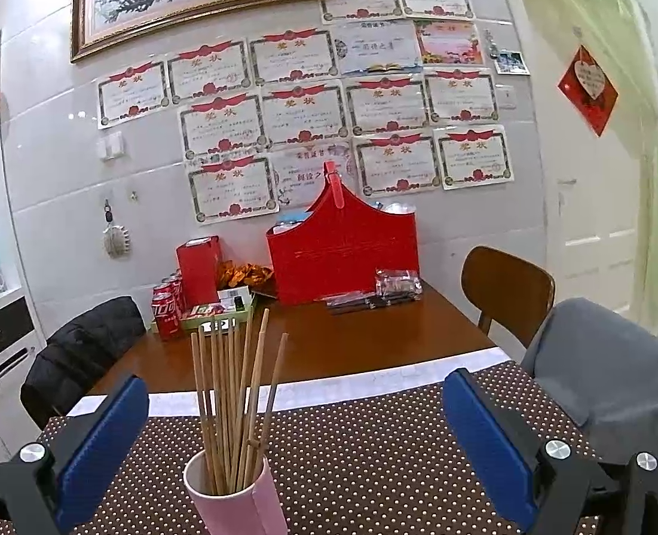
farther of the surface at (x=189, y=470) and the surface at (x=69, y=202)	The surface at (x=69, y=202)
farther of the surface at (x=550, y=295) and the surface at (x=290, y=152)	The surface at (x=290, y=152)
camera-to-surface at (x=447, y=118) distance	44.8 inches
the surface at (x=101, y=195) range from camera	43.8 inches
